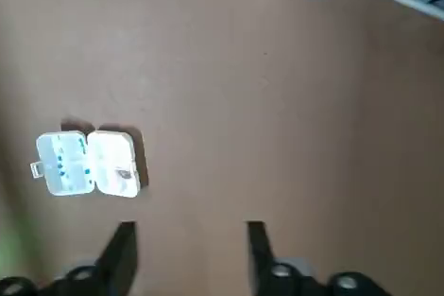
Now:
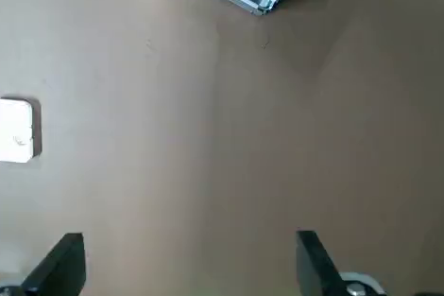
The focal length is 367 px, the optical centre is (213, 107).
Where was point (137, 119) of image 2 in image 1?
[255, 151]
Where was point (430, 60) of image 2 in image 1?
out of view
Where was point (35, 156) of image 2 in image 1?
[142, 189]
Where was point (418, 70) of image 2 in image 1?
out of view
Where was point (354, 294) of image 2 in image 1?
on the gripper
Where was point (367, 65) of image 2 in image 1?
out of view
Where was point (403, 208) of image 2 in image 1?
out of view
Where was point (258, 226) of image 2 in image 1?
[419, 278]
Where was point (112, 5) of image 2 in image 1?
[213, 12]
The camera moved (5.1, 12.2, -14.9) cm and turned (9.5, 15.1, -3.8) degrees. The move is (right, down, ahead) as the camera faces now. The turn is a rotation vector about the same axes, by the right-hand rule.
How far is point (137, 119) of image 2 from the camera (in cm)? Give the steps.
Same point in image 1: (255, 151)
Lens distortion: small
Corrected for the turn = (255, 151) rotated by (-9.5, -15.1, 3.8) degrees = (152, 215)
Parallax in y = 215 - 119 = 96 px
Pixels from centre = 215 - 107 = 108 px
Depth = (focal length * move down - pixels from centre * move ahead) / parallax = (367 * 12.2 - 108 * (-14.9)) / 96 = (4477.4 - (-1609.2)) / 96 = 6086.6 / 96 = 63.4 cm
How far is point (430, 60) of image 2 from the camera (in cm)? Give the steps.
Same point in image 1: out of view, so can't triangulate
Estimated depth: about 58.8 cm
